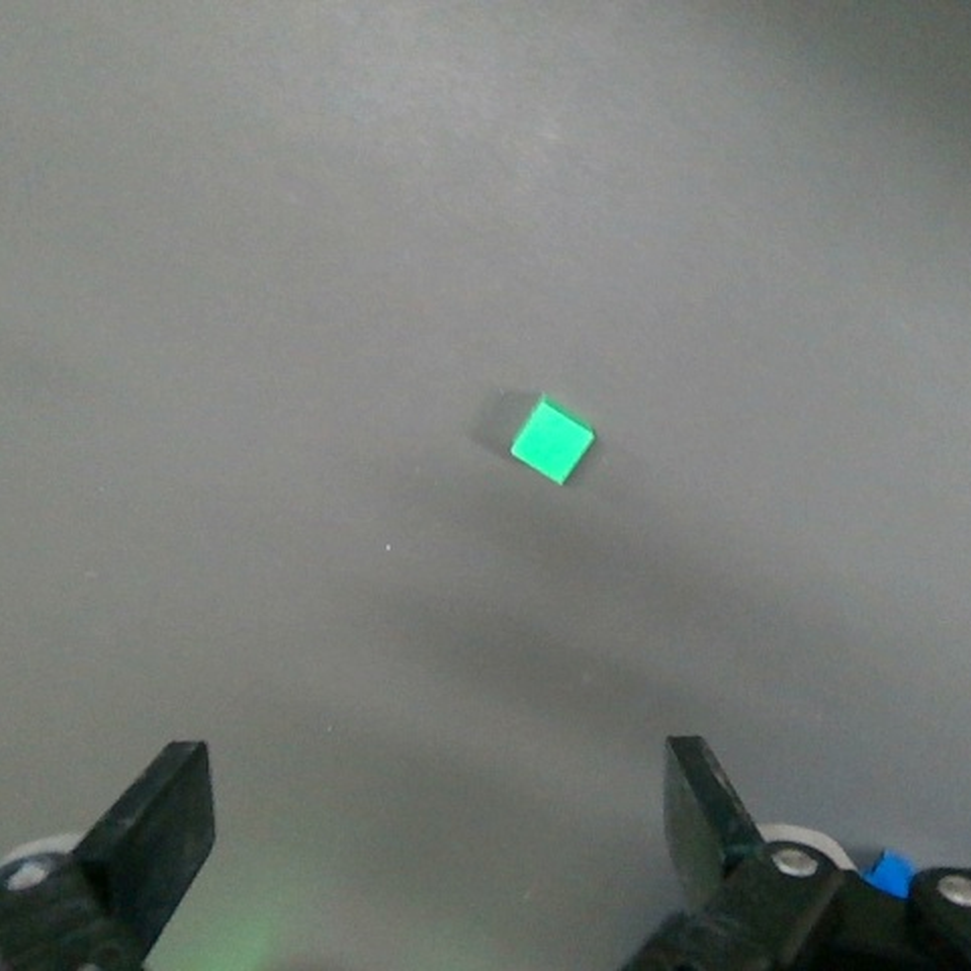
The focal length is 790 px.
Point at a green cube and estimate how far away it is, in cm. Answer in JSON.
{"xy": [553, 439], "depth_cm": 46.0}
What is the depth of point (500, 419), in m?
0.490
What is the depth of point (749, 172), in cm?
43.8
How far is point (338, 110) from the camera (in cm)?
44.5
